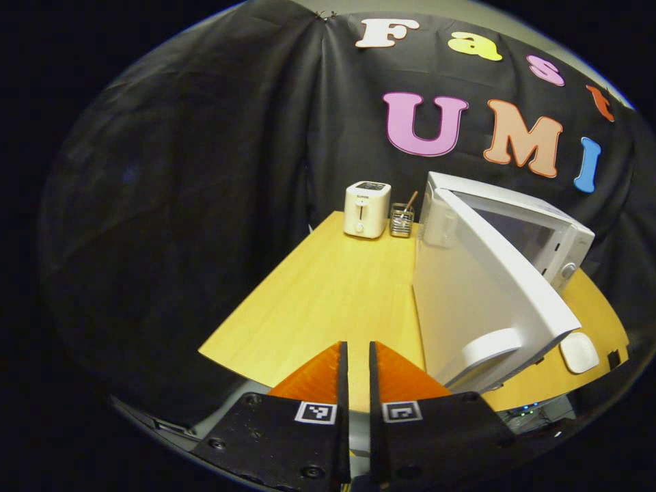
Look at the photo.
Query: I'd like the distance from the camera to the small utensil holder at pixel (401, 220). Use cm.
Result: 68.9 cm.
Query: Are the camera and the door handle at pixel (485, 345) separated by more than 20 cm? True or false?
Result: False.
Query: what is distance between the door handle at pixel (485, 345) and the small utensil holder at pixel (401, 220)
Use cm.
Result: Roughly 62.5 cm in a straight line.
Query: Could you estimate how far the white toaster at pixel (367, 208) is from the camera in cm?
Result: 60.5 cm from the camera.
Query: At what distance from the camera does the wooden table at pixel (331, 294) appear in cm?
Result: Roughly 43.8 cm from the viewpoint.
